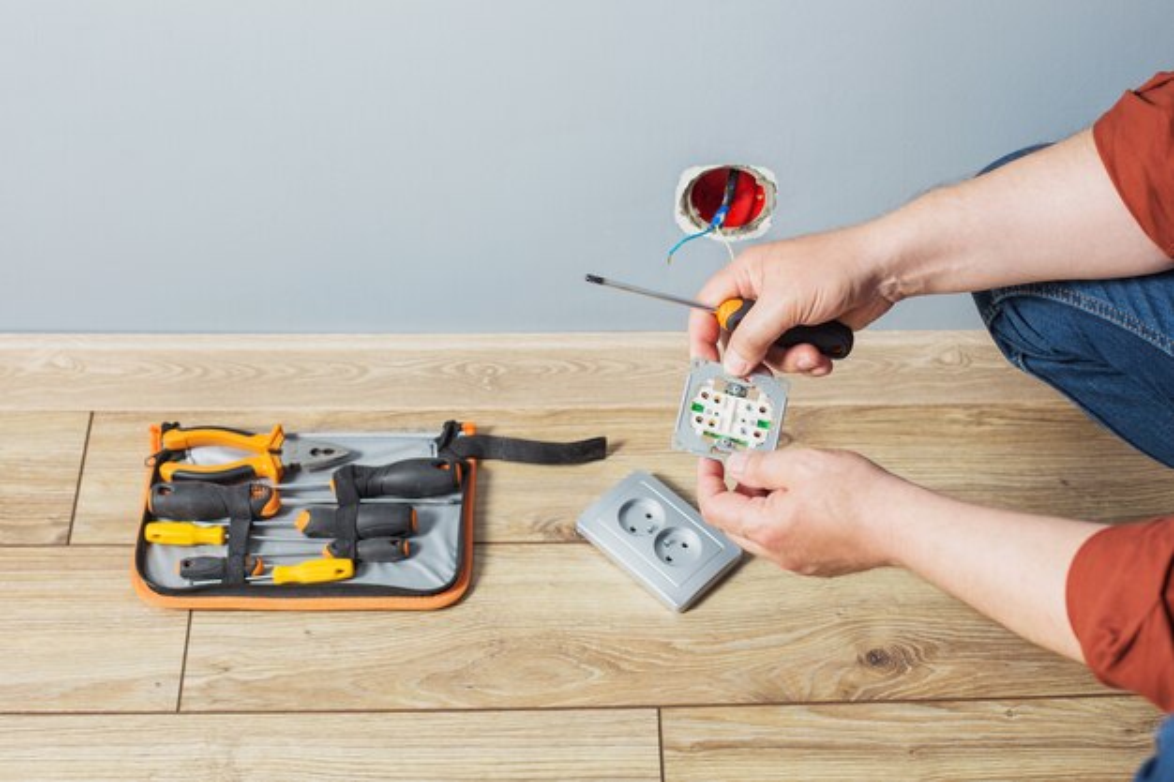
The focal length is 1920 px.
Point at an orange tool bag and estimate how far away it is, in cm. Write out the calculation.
Pixel: (319, 514)
Edges: (139, 533), (604, 454)
Apparent span = √((604 − 139)² + (533 − 454)²) = 472 px
Actual span ≈ 36.7 cm
Distance from the camera = focal length × actual span ÷ apparent span = 1920 × 36.7 ÷ 472 = 149.3 cm
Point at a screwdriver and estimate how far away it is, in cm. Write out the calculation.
Pixel: (225, 496)
Edges: (147, 499), (424, 503)
Apparent span = √((424 − 147)² + (503 − 499)²) = 277 px
Actual span ≈ 21.5 cm
Distance from the camera = focal length × actual span ÷ apparent span = 1920 × 21.5 ÷ 277 = 149.0 cm
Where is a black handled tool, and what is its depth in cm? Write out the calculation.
Pixel: (737, 312)
Edges: (587, 276), (850, 345)
Apparent span = √((850 − 587)² + (345 − 276)²) = 272 px
Actual span ≈ 18.7 cm
Distance from the camera = focal length × actual span ÷ apparent span = 1920 × 18.7 ÷ 272 = 132.0 cm
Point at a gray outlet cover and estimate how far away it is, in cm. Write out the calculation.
Pixel: (659, 541)
Edges: (599, 499), (717, 580)
Apparent span = √((717 − 599)² + (580 − 499)²) = 143 px
Actual span ≈ 11.3 cm
Distance from the camera = focal length × actual span ÷ apparent span = 1920 × 11.3 ÷ 143 = 151.7 cm
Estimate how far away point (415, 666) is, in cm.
145.3
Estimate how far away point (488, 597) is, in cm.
149.0
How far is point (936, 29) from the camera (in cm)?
137.7
